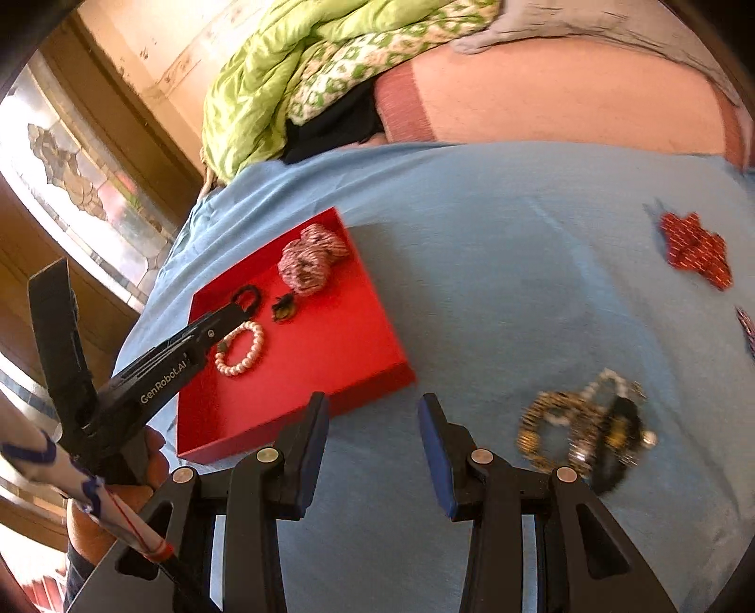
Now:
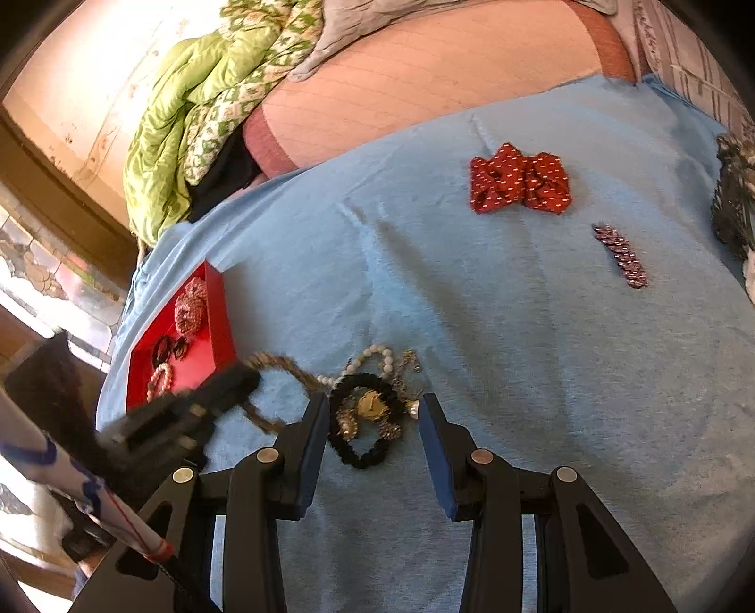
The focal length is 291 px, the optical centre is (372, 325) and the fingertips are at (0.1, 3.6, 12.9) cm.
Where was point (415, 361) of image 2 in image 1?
[643, 394]
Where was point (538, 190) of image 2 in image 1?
[716, 266]
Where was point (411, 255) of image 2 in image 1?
[627, 286]
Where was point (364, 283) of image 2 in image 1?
[584, 299]
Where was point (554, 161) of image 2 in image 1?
[723, 244]
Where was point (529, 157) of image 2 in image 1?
[709, 234]
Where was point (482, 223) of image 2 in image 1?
[676, 277]
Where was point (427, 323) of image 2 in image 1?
[653, 359]
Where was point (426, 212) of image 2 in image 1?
[627, 245]
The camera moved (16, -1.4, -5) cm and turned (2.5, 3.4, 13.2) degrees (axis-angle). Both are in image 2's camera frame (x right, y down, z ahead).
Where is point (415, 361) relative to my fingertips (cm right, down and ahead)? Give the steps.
Match in image 1: (643, 394)
Lens distortion: too large to triangulate
Depth ≈ 19.0 cm
Right of the camera = (x - centre x) · depth / focal length = (415 - 372) · 19.0 / 291 = 2.8 cm
Down from the camera = (y - centre y) · depth / focal length = (361 - 325) · 19.0 / 291 = 2.4 cm
Offset = (right, down, depth) - fingertips = (2.8, 2.4, 19.0) - (0.1, 3.6, 12.9) = (2.7, -1.2, 6.1) cm
Between the fingers? no
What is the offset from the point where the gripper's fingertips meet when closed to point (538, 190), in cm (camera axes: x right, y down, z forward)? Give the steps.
Match in image 1: (716, 266)
Lens distortion: too large to triangulate
Depth ≈ 17.7 cm
Right of the camera ≈ 12.6 cm
Down from the camera ≈ -10.2 cm
Offset = (right, down, depth) - fingertips = (12.6, -10.2, 17.7) - (0.1, 3.6, 12.9) = (12.5, -13.8, 4.8) cm
Between the fingers? no
